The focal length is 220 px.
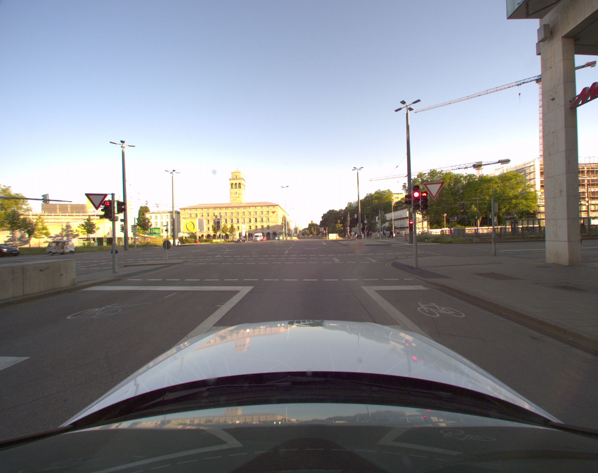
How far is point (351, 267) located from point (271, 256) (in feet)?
23.1

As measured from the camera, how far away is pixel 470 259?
11.8 metres

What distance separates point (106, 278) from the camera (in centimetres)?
778

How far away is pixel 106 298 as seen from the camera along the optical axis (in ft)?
18.5

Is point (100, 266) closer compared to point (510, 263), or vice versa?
point (510, 263)

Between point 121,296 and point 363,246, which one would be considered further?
point 363,246

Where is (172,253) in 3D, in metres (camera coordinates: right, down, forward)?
(-13.15, 1.81, 22.60)

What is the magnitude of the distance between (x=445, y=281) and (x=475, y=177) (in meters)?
81.7

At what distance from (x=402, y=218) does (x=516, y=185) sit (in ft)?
109

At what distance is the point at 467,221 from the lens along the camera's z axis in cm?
7854

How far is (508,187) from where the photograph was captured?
6281 cm

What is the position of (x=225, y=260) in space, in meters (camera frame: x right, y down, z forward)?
(-4.88, 1.56, 14.16)

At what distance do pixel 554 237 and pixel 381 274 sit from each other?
26.1 ft

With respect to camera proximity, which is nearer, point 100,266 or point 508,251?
point 100,266

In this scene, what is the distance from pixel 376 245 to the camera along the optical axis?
75.9 ft

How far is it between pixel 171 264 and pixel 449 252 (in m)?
17.9

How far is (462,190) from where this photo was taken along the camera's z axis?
75.7m

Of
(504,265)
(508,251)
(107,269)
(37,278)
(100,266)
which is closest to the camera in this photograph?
(37,278)

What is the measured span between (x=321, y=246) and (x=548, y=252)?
17.7m

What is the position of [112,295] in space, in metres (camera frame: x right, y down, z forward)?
(-5.02, 1.56, 5.89)

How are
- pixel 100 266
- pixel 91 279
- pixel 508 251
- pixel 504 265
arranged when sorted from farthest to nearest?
pixel 508 251
pixel 100 266
pixel 504 265
pixel 91 279

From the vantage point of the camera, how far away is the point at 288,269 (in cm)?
1002

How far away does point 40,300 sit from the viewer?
18.2 ft
